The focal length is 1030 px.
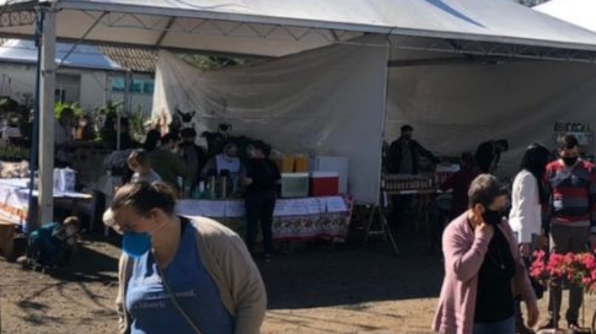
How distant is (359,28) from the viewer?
1194 cm

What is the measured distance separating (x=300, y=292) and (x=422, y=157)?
5.13 meters

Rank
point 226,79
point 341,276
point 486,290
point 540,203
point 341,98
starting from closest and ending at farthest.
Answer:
point 486,290, point 540,203, point 341,276, point 341,98, point 226,79

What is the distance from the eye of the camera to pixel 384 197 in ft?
44.4

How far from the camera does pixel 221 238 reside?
372cm

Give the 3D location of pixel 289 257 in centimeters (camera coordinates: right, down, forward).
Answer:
(-10, 109, 1240)

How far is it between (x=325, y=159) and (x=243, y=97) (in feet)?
11.6

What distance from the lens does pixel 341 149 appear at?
13659 millimetres

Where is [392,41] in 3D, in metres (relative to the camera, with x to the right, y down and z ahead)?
(1.34, -1.77, 14.38)

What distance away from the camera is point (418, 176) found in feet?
46.5

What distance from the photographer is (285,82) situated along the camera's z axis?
49.7 ft

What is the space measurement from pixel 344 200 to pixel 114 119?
9.11 metres

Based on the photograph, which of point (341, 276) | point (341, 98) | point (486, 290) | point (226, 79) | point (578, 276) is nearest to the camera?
point (486, 290)

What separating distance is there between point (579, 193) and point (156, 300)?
583 cm

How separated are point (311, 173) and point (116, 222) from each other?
9600 millimetres

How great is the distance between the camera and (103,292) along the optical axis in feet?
32.6

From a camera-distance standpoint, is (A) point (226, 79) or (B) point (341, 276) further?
(A) point (226, 79)

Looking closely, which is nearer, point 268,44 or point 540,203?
point 540,203

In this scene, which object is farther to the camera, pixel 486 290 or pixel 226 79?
pixel 226 79

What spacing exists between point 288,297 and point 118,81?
27.1m

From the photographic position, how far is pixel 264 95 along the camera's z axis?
15.8 metres

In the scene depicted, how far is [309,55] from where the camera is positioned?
1451cm

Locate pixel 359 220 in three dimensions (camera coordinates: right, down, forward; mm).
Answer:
(840, 727, 13909)
